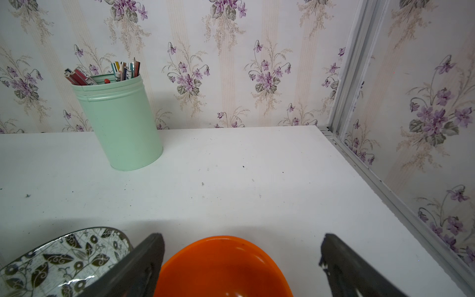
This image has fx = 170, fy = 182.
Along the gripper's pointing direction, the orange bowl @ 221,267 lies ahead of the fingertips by 0.031 meters.
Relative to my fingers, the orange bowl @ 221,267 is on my left.
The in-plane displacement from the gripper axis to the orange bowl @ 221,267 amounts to 0.017 meters left and 0.076 meters down.
